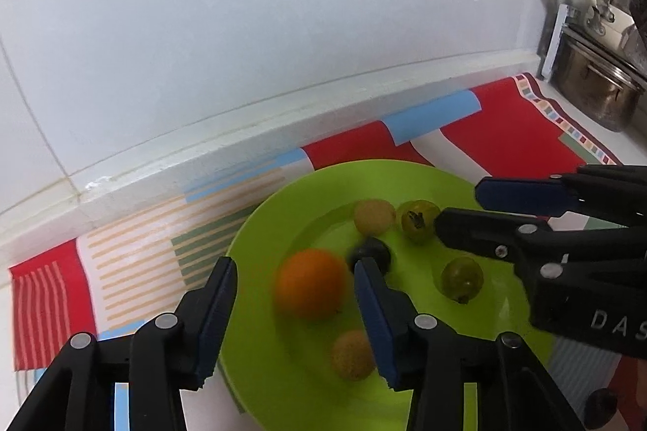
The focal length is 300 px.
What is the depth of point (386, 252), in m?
0.181
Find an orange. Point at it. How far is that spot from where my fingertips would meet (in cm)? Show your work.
Where the fingertips would meet: pixel (295, 266), depth ≈ 13.1 cm
Orange: pixel (311, 279), depth ≈ 15.3 cm
Forward = object depth − fingertip depth = 15.3 − 13.1 = 2.2 cm
Right of the fingertips ≈ 0.9 cm
Down from the fingertips ≈ 1.3 cm
Distance = √(forward² + right² + down²) = √(2.2² + 0.9² + 1.3²) = 2.7 cm
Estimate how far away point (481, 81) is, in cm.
33.1
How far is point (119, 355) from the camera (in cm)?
6.6
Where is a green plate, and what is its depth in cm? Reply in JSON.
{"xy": [347, 427], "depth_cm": 11.4}
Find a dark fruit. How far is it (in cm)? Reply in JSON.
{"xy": [371, 248], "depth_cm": 18.0}
